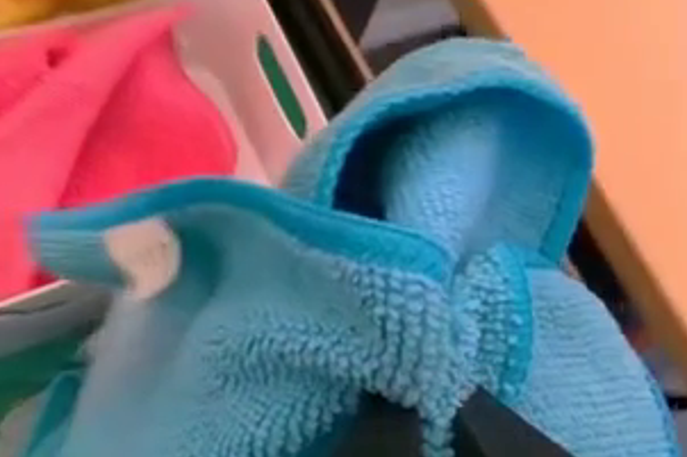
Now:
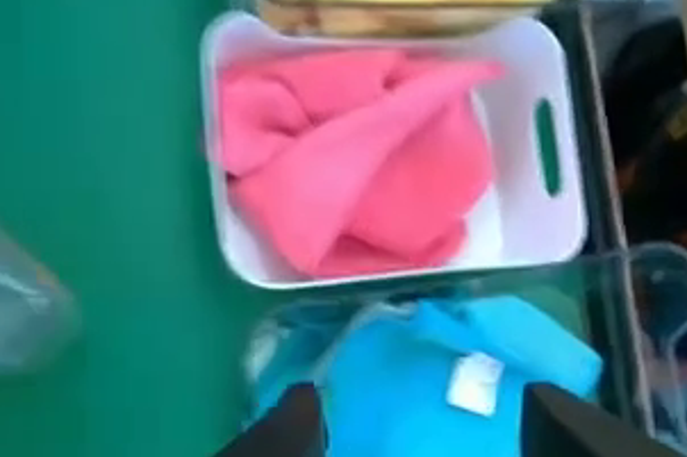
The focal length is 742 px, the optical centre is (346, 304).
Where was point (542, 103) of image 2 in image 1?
[260, 42]
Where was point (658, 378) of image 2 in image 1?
hidden
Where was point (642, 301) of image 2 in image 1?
hidden
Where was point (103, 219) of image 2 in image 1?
out of view
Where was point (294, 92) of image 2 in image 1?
out of view
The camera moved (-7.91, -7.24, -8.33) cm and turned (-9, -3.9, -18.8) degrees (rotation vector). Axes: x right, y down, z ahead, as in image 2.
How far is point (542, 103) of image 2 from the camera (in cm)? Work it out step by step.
In image 1: (260, 42)
Lens distortion: small
Corrected for the turn = (260, 42) rotated by (9, 3.9, 18.8) degrees = (421, -102)
Parallax in y = -102 - 103 = -205 px
Pixels from centre = -102 - 304 = -406 px
Depth = (focal length × move down - pixels from centre × move ahead) / parallax = (742 × (-7.24) - (-406) × (-8.33)) / (-205) = (-5372.08 - 3381.98) / (-205) = -8754.06 / (-205) = 42.7 cm
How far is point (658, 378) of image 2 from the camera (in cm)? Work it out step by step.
In image 1: hidden, so can't triangulate
Depth ≈ 44.7 cm
